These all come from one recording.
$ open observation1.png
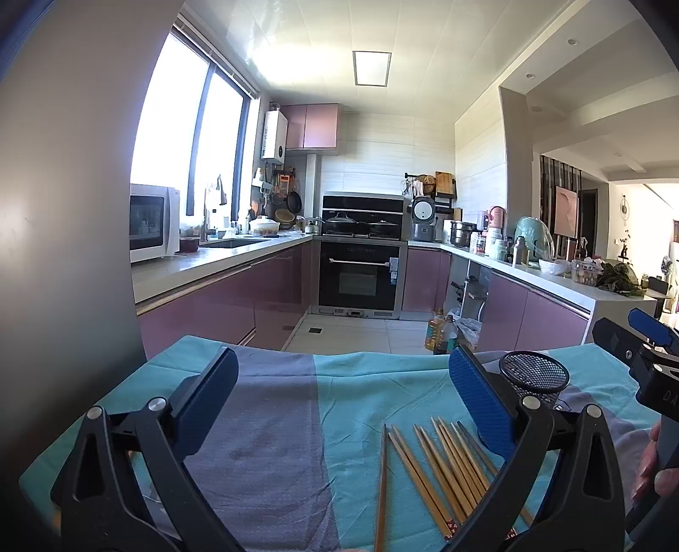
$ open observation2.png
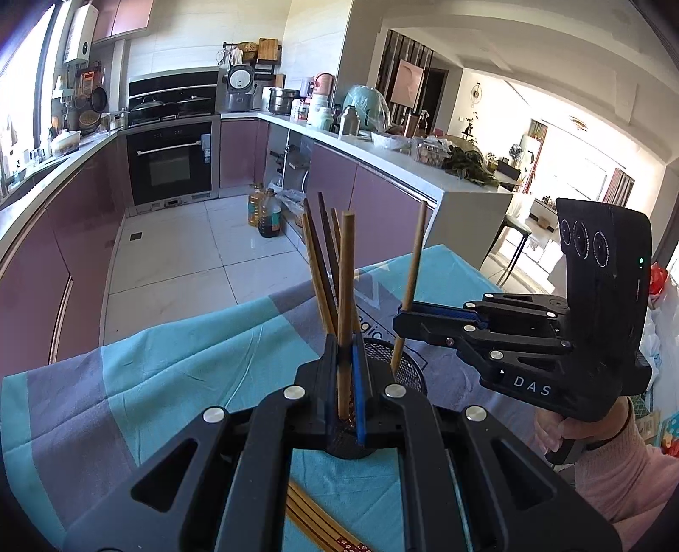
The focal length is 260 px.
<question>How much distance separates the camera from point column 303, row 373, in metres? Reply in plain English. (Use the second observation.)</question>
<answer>I'd estimate 0.09 meters.</answer>
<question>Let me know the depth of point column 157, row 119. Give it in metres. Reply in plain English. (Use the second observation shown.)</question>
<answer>About 1.45 meters.</answer>
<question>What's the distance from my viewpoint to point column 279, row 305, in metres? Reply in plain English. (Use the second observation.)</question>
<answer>Estimated at 0.34 meters.</answer>
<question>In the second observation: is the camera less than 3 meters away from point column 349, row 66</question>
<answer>yes</answer>
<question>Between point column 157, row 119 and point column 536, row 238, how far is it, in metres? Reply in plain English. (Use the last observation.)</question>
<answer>Best guess: 5.09 meters.</answer>
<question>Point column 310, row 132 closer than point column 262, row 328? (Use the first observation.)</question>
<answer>no</answer>
